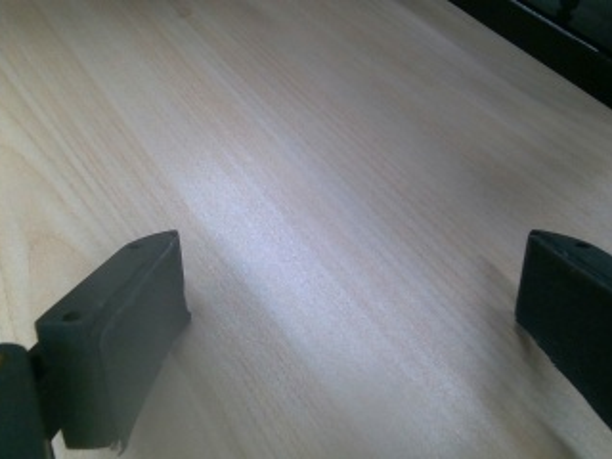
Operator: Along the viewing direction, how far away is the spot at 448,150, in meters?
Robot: 0.12 m
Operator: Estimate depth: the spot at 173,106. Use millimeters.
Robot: 136 mm
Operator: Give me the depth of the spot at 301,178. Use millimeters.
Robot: 121 mm
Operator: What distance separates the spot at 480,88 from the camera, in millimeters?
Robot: 136 mm
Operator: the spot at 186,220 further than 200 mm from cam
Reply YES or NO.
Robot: NO
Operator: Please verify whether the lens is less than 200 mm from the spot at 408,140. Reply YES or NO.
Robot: YES
